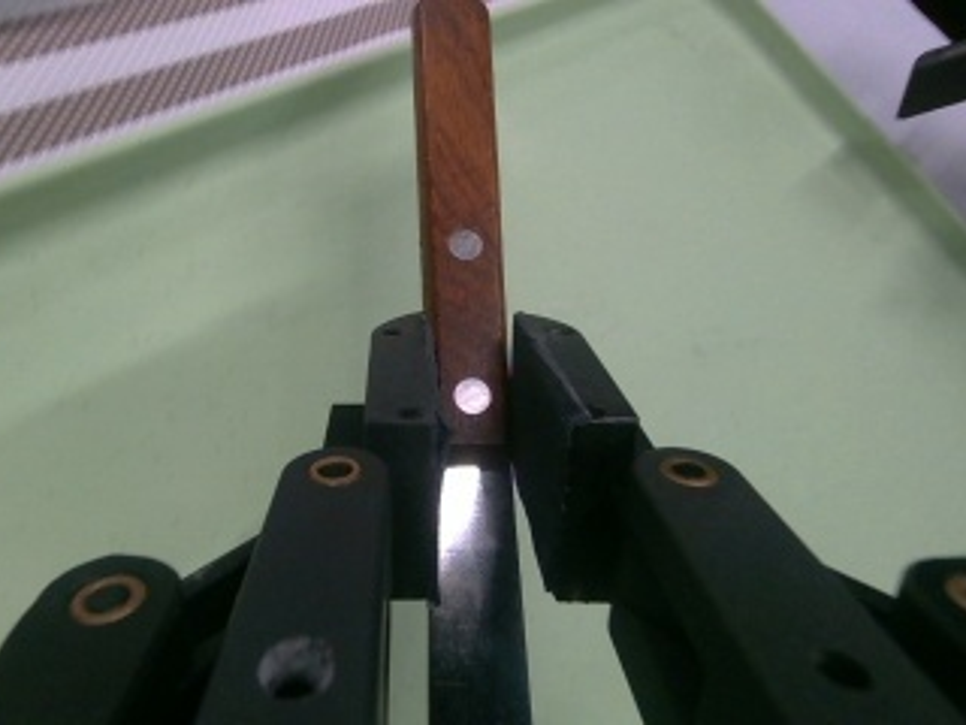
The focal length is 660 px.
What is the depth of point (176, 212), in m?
0.138
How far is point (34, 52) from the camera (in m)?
0.145
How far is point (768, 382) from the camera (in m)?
0.195
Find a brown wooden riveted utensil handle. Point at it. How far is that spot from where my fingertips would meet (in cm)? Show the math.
Where the fingertips would meet: at (463, 400), depth ~ 11.2 cm
Brown wooden riveted utensil handle: at (460, 173), depth ~ 10.8 cm
Forward = object depth - fingertip depth = 10.8 - 11.2 = -0.4 cm
Right of the fingertips ~ -0.1 cm
Down from the fingertips ~ -3.8 cm
Distance = sqrt(forward**2 + right**2 + down**2) = sqrt((-0.4)**2 + (-0.1)**2 + (-3.8)**2) = 3.8 cm
